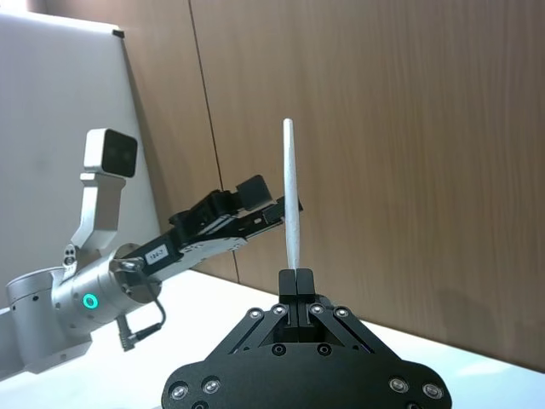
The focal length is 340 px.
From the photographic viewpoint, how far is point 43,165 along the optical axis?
2.424ft

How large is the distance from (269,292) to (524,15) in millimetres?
591

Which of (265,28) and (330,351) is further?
(265,28)

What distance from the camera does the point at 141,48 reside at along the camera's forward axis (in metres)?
0.799

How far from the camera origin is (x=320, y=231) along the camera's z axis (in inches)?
21.69

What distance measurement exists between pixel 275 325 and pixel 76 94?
83.2cm

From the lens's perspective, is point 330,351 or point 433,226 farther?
point 433,226

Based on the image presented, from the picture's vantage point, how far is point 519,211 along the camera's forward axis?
0.340 meters

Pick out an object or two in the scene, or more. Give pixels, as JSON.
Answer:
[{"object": "straw", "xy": [291, 196]}]

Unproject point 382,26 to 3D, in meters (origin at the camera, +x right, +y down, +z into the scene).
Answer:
(0.130, -0.207, 0.386)

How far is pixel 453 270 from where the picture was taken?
16.10 inches

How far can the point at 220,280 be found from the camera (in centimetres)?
75.0

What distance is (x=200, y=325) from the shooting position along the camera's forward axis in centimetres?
59.5

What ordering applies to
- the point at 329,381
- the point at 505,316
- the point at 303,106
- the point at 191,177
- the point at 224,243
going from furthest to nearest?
the point at 191,177
the point at 303,106
the point at 505,316
the point at 224,243
the point at 329,381

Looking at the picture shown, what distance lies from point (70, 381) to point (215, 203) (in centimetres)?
47.1

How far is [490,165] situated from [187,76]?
579 mm

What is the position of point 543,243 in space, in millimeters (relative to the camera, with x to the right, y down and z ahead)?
(274, 39, 333)

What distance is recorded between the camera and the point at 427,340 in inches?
17.68
